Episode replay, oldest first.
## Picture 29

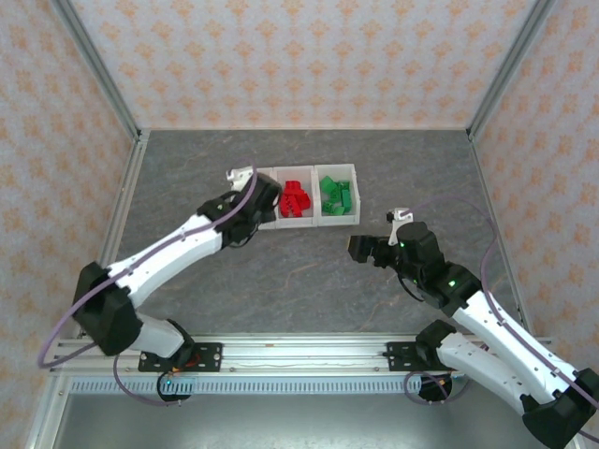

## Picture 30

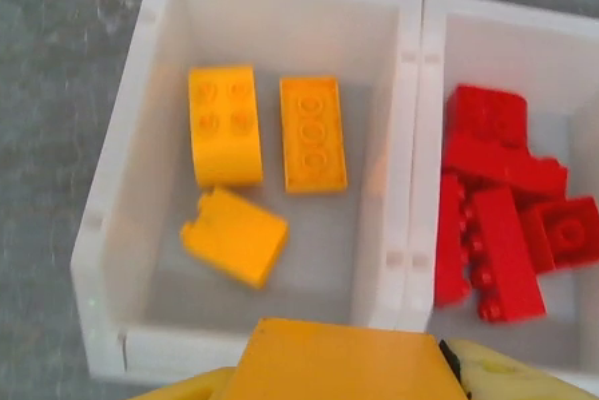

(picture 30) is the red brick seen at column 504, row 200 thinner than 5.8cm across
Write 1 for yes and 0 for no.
1
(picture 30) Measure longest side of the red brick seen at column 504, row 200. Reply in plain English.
Roughly 6.3cm at its longest.
